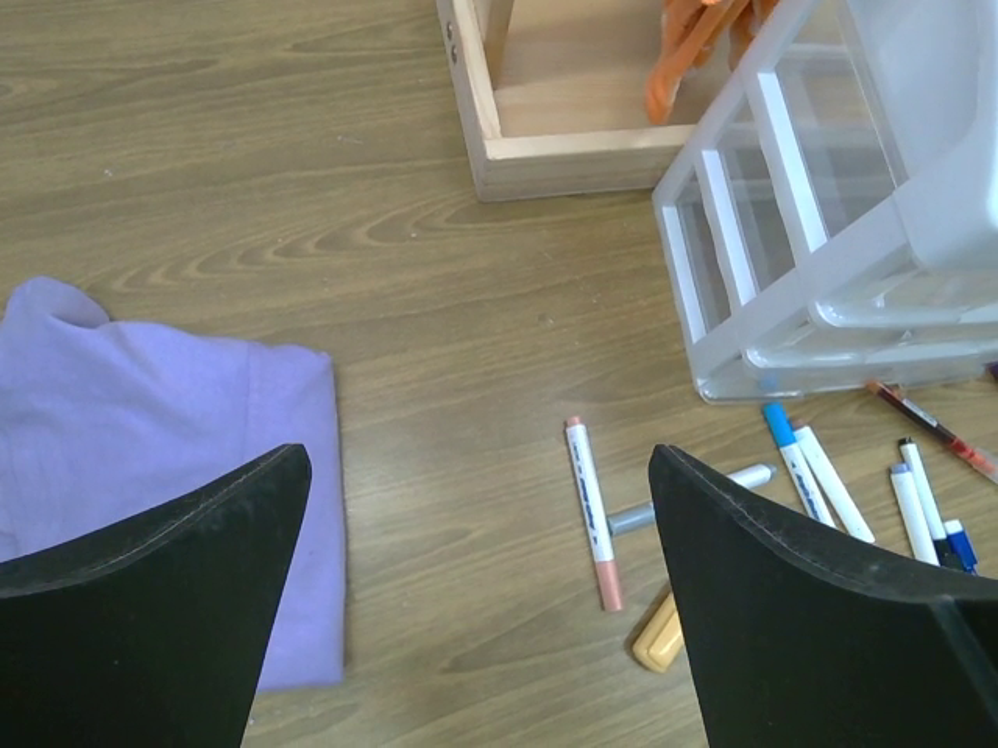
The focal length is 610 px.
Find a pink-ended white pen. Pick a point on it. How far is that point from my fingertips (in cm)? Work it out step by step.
Where the fingertips would meet: pixel (476, 458), depth: about 14.9 cm
Pink-ended white pen: pixel (580, 452), depth: about 39.3 cm
Forward = object depth - fingertip depth = 39.3 - 14.9 = 24.4 cm
Right of the fingertips: about 5.6 cm
Down from the fingertips: about 2.7 cm
Total distance = sqrt(forward^2 + right^2 + down^2) = sqrt(24.4^2 + 5.6^2 + 2.7^2) = 25.2 cm
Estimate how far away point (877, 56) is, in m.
0.26
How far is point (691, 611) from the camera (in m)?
0.12
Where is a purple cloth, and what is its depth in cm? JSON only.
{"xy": [127, 413], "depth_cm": 33.1}
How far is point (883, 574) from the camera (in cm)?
7.1
